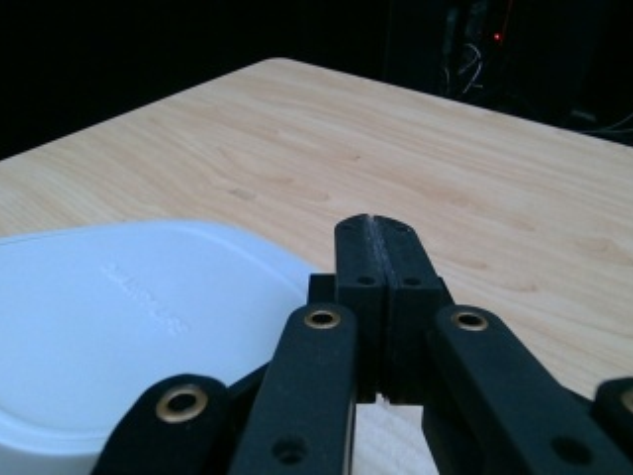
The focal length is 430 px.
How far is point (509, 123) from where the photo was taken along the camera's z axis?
0.451m

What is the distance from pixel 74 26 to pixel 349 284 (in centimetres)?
90.3

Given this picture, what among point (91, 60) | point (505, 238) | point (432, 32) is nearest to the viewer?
point (505, 238)

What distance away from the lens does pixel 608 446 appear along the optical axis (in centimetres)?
4.6

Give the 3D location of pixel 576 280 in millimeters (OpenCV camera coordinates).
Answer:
(172, 28, 276)

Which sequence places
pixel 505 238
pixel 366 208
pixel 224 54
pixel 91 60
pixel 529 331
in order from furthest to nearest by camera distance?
pixel 224 54 → pixel 91 60 → pixel 366 208 → pixel 505 238 → pixel 529 331

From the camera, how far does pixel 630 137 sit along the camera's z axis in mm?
1415

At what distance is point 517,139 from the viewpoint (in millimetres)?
423

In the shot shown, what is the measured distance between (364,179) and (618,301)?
210mm

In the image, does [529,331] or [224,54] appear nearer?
[529,331]

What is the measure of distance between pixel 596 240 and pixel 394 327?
11.58 inches

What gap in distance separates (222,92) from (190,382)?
53.3 centimetres

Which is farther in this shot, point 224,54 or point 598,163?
point 224,54

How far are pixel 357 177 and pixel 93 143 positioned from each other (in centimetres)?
27.8

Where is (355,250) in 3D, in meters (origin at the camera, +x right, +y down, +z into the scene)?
(0.009, 0.003, 0.095)

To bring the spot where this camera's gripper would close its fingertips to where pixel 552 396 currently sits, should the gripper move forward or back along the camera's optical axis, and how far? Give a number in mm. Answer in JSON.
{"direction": "back", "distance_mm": 58}

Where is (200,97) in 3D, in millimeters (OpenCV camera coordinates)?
(-141, -171, 532)

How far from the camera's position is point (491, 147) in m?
0.413

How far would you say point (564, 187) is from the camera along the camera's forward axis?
1.172 feet

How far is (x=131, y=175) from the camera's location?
40.2 cm

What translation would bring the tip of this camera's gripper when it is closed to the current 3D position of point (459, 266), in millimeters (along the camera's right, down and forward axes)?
(84, 13, 179)

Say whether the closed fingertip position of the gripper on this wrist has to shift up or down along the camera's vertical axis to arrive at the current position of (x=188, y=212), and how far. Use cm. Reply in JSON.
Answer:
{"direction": "up", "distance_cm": 2.6}

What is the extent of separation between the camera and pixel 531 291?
0.270m

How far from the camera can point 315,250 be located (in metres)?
0.310

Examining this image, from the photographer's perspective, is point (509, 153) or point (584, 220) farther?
point (509, 153)

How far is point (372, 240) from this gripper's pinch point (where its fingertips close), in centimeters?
1.1

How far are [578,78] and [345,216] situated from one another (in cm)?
132.4
